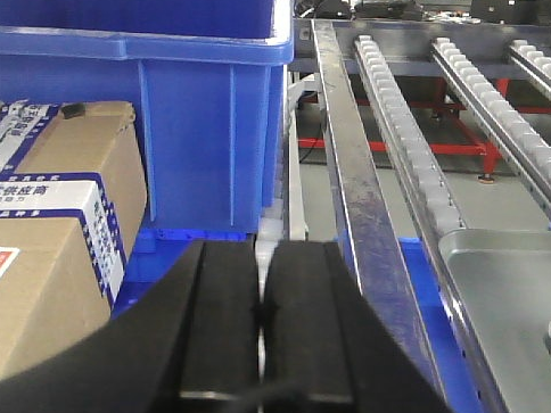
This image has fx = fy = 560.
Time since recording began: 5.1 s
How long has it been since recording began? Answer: 5.1 seconds
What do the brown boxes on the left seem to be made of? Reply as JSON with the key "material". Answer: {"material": "cardboard"}
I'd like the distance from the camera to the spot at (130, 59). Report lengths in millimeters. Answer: 370 millimetres
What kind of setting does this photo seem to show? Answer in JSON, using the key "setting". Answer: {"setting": "an industrial workspace with roller racks"}
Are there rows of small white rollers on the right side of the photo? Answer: Yes, there are rows of white rollers on the right.
